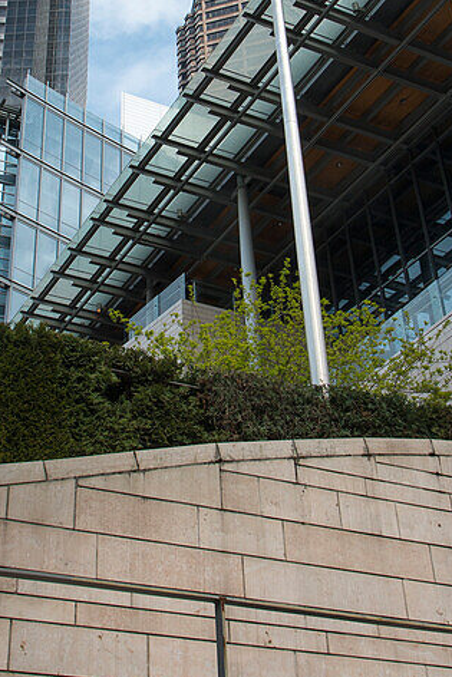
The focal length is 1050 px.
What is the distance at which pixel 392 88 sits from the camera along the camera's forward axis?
28.5m

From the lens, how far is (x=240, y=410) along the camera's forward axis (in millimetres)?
12696

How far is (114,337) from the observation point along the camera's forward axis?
1522 inches

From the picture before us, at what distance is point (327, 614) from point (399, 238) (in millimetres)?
23460

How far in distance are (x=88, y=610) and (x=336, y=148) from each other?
23.1 metres

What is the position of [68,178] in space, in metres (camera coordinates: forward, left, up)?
(64.33, 9.83, 9.95)

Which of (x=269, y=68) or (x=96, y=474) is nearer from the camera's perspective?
(x=96, y=474)

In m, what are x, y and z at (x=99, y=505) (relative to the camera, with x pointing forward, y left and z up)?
(9.71, 1.15, -1.49)

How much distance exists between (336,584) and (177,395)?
282 centimetres

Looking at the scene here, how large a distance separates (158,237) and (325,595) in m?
24.6

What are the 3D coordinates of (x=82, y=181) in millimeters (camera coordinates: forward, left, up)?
(65374, 9071, 9926)

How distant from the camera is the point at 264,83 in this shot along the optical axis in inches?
1094

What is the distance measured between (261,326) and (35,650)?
13.8 metres

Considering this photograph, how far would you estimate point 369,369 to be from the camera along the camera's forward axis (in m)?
20.7

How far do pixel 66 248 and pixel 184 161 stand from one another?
21.8 feet

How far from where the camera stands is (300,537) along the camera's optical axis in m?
10.8

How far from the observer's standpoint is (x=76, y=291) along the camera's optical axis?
121 feet

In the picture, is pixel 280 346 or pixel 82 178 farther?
pixel 82 178

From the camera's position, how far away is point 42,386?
11.2 meters

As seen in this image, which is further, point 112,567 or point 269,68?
point 269,68

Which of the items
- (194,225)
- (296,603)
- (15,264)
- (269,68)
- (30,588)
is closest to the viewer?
(30,588)

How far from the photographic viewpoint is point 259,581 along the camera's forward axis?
10355mm

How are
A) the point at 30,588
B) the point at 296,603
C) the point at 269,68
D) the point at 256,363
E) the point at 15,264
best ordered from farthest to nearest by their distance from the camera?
the point at 15,264
the point at 269,68
the point at 256,363
the point at 296,603
the point at 30,588
